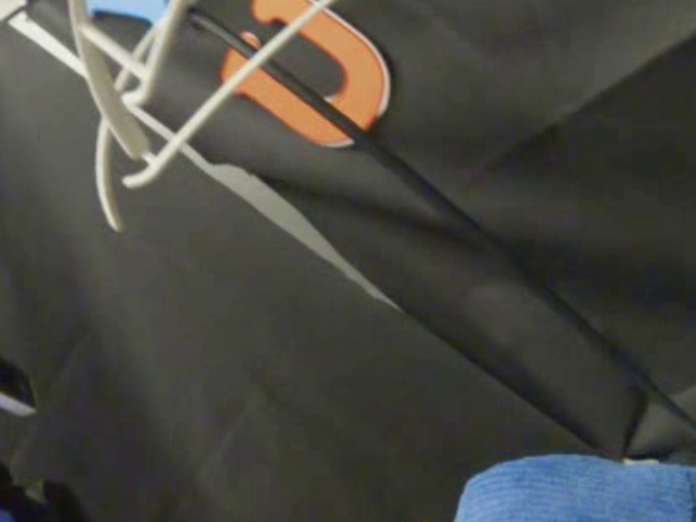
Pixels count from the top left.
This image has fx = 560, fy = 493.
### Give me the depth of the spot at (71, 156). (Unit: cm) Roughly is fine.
108 cm

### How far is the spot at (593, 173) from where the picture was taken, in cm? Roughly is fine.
62 cm

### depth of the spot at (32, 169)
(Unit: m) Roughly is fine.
1.08 m

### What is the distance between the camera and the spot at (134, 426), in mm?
1071 mm

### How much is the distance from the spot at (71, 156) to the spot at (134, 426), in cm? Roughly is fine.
68 cm

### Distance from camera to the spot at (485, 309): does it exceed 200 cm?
no

